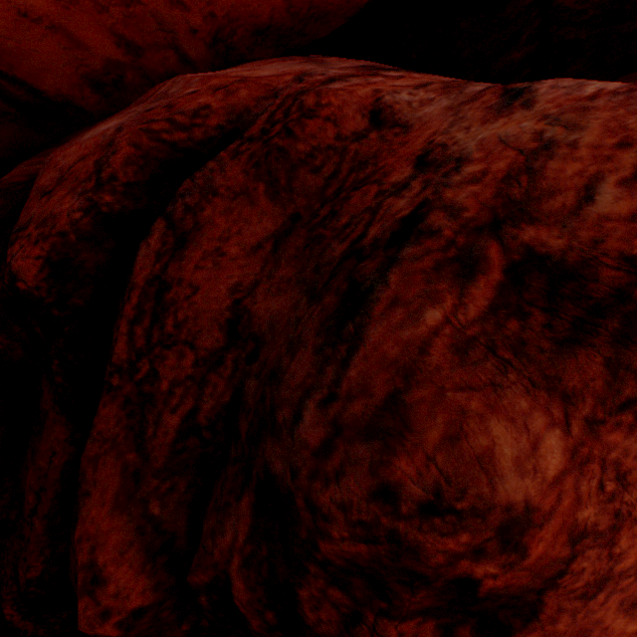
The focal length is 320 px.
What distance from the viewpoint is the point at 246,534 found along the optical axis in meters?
1.54

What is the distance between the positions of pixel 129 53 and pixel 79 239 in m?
3.58

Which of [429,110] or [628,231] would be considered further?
[429,110]

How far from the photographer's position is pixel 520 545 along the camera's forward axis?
103 cm

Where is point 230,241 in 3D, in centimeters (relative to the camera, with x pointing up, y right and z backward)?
(49, -56, -202)

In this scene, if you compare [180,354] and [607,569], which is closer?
[607,569]

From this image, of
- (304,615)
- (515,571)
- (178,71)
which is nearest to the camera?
(515,571)

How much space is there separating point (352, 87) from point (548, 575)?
297 cm

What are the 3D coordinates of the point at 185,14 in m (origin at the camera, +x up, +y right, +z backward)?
(3.86, -1.69, -4.05)

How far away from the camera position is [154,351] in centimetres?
203

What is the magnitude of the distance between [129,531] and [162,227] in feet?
6.21

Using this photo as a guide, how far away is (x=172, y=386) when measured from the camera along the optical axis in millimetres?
1994

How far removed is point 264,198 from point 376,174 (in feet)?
2.40

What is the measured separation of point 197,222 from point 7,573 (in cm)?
403

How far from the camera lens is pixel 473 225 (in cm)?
149

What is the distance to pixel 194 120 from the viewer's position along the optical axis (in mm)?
2547

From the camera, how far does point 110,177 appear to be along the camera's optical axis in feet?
7.71

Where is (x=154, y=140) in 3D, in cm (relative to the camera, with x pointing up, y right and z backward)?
(135, -124, -241)

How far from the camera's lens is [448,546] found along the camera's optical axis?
41.2 inches

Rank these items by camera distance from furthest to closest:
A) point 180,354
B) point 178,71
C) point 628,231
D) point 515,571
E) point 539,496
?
1. point 178,71
2. point 180,354
3. point 628,231
4. point 515,571
5. point 539,496

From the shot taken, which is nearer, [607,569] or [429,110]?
[607,569]

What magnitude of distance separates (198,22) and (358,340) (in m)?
5.14

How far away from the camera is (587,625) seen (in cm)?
120
